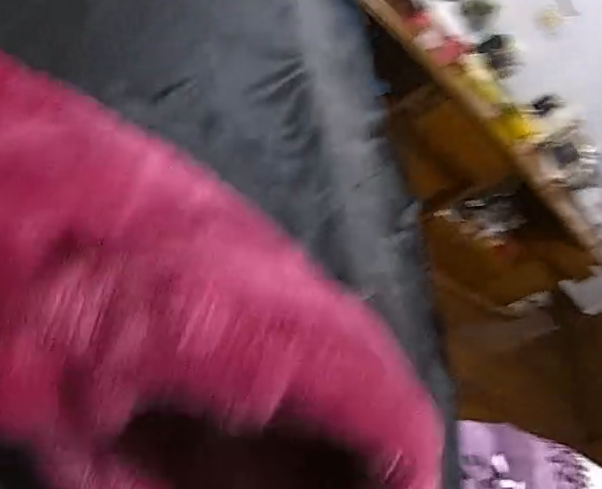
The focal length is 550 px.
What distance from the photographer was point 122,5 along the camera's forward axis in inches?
10.68

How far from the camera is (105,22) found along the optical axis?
0.253 m

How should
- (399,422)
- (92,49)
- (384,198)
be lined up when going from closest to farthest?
(399,422)
(92,49)
(384,198)

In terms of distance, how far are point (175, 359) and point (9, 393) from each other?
0.031 m

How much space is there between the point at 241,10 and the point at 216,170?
0.179 m

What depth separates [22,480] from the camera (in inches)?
4.87

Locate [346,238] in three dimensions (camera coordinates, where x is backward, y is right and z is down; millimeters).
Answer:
(-297, 25, -4)

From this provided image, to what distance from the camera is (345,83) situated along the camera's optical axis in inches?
16.40

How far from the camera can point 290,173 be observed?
29.0 cm

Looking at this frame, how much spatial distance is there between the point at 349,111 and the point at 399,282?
0.140m

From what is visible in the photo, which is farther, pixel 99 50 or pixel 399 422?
pixel 99 50

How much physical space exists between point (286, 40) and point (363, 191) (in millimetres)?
132

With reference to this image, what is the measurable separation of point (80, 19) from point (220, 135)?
92 mm

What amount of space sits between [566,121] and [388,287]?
2043mm

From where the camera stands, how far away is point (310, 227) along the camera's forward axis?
0.909ft

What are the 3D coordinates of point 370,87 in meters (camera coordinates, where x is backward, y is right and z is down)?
(-0.451, 0.063, -0.133)

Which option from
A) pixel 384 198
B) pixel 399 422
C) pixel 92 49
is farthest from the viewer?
pixel 384 198

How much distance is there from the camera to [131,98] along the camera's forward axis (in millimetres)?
234

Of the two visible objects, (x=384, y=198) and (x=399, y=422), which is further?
(x=384, y=198)

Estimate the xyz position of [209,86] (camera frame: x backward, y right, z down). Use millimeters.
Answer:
(-281, -44, -85)

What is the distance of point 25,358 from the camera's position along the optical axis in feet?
0.269

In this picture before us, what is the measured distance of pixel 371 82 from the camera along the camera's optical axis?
461 millimetres

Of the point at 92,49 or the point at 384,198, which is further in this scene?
the point at 384,198
